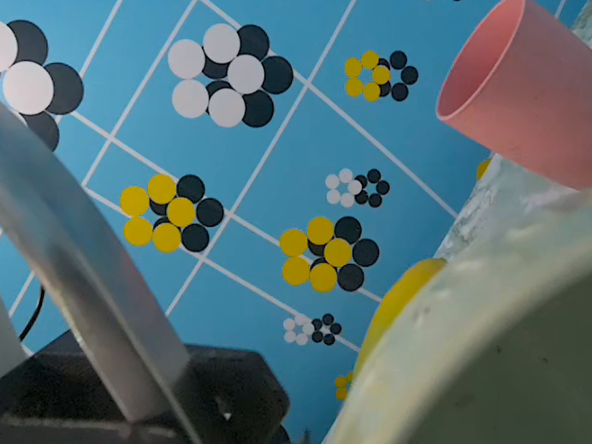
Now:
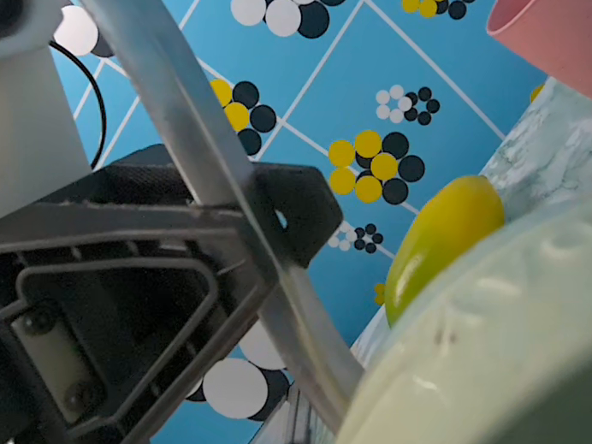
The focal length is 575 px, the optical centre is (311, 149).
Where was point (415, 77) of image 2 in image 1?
[363, 160]
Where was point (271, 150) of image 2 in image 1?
[219, 245]
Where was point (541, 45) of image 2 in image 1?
[492, 128]
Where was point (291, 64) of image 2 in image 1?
[237, 154]
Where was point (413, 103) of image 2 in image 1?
[363, 186]
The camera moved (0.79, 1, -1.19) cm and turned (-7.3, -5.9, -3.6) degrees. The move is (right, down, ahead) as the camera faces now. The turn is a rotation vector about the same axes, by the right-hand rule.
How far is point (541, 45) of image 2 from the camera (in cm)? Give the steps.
In image 1: (492, 128)
Lens distortion: small, but non-square pixels can throw off triangulation
Estimated depth ≈ 30.5 cm
